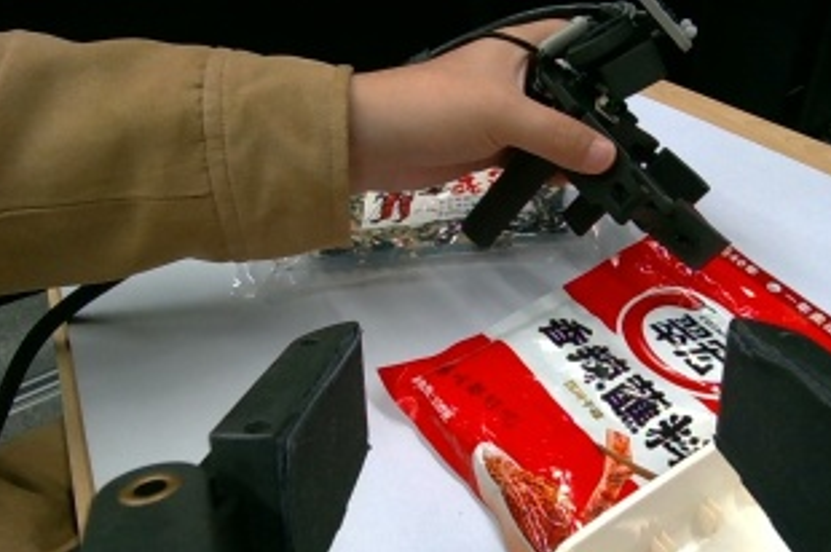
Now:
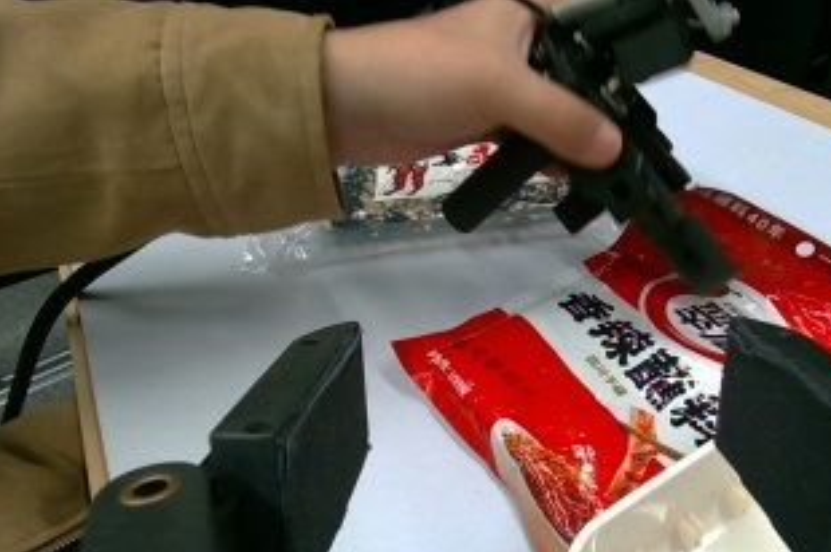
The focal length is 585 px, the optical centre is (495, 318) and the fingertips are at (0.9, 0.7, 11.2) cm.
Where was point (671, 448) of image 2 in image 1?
[646, 469]
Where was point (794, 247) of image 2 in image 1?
[765, 284]
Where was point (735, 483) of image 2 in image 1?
[707, 500]
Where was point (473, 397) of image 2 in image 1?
[456, 422]
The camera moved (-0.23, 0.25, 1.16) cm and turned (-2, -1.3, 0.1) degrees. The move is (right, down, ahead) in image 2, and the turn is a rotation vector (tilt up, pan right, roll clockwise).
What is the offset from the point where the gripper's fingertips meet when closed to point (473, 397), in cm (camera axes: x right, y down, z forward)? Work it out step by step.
Match in image 1: (456, 422)
Lens distortion: small
Without the rotation = (456, 422) rotated by (2, 1.3, -0.1) degrees = (470, 401)
Parallax in y = 401 - 397 = 4 px, too small to triangulate
Depth: about 26.5 cm
Right of the camera = (x - centre x) * depth / focal length = (473 - 495) * 26.5 / 585 = -1.0 cm
Down from the camera = (y - centre y) * depth / focal length = (397 - 318) * 26.5 / 585 = 3.6 cm
Offset = (right, down, depth) - fingertips = (-1.0, 3.6, 26.5) - (0.9, 0.7, 11.2) = (-1.9, 2.9, 15.3) cm
Would closing now pinch that exact spot? no
